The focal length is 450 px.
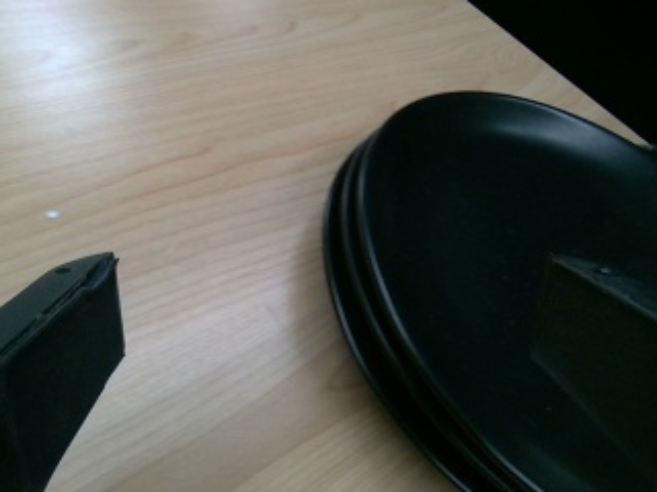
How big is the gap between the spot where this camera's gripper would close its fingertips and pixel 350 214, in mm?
62

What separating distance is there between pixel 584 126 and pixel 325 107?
0.143 metres

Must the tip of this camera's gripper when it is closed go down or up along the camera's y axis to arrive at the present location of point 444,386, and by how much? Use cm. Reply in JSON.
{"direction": "down", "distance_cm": 3.3}

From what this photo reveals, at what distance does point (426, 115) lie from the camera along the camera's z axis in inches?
8.54

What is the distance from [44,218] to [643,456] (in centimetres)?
19.7

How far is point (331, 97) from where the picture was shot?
283 millimetres

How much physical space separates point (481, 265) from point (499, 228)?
0.026m

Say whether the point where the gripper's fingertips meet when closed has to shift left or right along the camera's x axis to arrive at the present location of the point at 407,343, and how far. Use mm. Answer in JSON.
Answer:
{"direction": "right", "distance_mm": 25}

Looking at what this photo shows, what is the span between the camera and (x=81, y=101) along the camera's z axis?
8.40 inches

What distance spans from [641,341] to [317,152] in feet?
0.643

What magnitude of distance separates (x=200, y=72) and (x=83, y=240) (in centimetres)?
13.3

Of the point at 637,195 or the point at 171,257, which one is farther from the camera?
the point at 637,195

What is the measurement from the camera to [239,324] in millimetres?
175

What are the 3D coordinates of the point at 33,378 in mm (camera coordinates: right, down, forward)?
(-43, 19, 60)

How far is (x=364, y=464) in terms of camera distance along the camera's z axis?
16.1 centimetres

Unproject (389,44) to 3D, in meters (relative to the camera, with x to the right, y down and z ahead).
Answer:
(0.046, -0.155, 0.347)

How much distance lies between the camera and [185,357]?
161mm

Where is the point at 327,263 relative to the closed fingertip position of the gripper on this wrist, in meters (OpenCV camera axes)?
(0.000, -0.001, 0.056)

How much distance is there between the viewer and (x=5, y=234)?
162mm

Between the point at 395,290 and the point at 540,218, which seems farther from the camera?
the point at 540,218

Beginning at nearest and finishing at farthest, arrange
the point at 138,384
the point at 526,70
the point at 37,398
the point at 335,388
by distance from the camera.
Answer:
1. the point at 37,398
2. the point at 138,384
3. the point at 335,388
4. the point at 526,70

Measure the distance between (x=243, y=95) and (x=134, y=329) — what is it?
155mm

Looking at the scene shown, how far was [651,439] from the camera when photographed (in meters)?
0.072

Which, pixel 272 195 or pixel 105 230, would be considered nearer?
pixel 105 230

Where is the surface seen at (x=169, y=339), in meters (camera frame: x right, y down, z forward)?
(-0.060, 0.035, 0.162)

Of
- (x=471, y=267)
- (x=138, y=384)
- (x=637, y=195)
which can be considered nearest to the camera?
(x=138, y=384)

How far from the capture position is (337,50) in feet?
1.046
